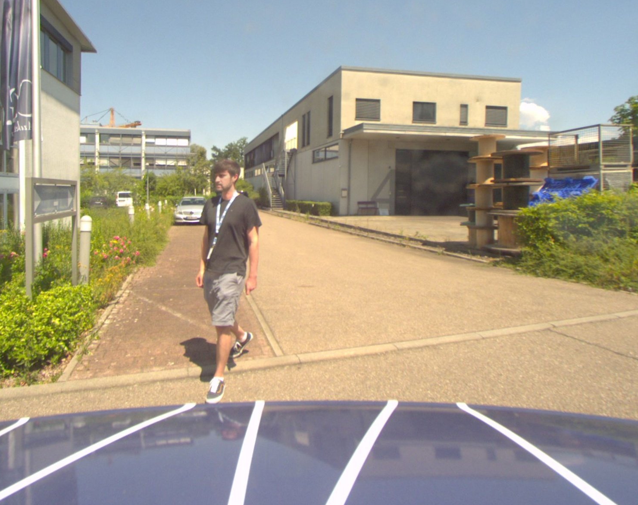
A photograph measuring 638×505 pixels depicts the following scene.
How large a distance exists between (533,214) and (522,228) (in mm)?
359

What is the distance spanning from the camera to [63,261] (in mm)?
5734

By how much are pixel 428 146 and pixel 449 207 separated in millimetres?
4364

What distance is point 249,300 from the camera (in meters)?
3.13

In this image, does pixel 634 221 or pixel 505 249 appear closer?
pixel 634 221

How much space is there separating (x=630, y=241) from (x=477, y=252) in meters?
2.90

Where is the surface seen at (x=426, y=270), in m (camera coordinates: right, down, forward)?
(2.21, 0.34, 9.00)

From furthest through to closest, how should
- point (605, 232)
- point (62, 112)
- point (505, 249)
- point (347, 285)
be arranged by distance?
point (62, 112) > point (505, 249) > point (605, 232) > point (347, 285)

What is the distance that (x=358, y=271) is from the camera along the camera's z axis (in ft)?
28.5

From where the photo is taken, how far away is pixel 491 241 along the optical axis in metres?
10.4

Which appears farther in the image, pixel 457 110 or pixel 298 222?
pixel 457 110

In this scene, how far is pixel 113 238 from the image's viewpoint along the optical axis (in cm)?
829

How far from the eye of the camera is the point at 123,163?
48962 mm

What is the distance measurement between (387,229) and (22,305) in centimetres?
1420

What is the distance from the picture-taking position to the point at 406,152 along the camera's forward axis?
83.5 feet

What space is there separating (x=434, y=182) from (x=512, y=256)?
59.8 feet

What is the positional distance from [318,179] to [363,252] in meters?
17.5

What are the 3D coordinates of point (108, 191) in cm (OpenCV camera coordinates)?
(-2512, -713, 4297)

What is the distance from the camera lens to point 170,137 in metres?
50.2

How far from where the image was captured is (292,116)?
114 ft

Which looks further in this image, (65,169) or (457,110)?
(457,110)

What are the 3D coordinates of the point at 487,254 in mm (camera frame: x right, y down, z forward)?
(3702, -6, 9632)

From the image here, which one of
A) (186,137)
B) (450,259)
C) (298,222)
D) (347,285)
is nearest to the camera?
(347,285)
